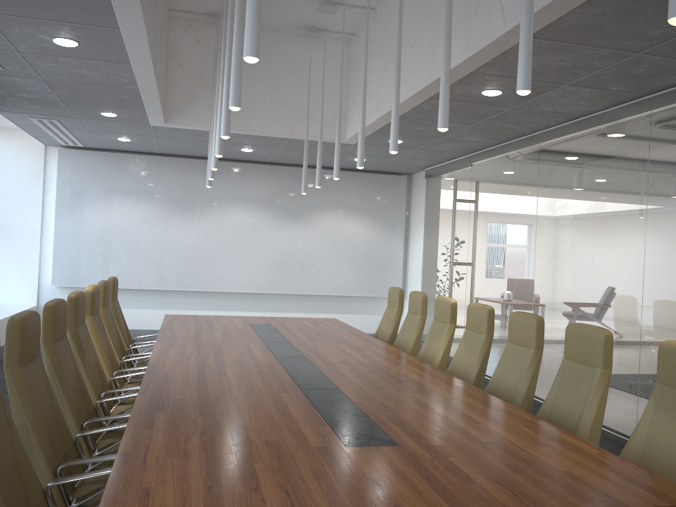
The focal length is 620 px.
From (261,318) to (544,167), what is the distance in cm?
415

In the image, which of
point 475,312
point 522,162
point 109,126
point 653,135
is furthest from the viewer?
point 109,126

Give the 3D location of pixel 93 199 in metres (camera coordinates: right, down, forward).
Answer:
(-4.44, -0.98, 11.33)

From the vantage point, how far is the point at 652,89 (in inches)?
233

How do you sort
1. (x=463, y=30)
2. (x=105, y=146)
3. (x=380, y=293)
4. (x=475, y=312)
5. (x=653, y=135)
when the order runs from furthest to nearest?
1. (x=380, y=293)
2. (x=105, y=146)
3. (x=653, y=135)
4. (x=475, y=312)
5. (x=463, y=30)

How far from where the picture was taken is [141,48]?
5.41 meters

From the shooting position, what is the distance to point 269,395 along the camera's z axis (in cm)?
390

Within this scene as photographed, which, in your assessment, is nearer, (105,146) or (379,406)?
(379,406)

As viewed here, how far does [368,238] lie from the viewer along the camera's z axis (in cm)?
1254

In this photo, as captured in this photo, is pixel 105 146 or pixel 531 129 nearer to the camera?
pixel 531 129

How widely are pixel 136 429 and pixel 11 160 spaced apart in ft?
32.1

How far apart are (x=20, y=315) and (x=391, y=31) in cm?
551

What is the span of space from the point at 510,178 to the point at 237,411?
6.40 metres

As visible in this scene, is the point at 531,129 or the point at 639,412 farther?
the point at 531,129

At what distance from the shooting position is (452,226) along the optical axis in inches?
401

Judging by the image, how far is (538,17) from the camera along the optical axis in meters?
4.30

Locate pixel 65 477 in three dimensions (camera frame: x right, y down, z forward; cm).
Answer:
(-128, 106, 295)

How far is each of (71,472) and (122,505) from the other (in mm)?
1655

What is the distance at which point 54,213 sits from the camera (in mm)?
11373

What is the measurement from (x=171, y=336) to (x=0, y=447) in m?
3.60

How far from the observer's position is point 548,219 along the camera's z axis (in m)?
7.80

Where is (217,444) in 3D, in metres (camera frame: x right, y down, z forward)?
(-0.56, 0.88, 2.88)

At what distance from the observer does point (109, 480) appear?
238cm
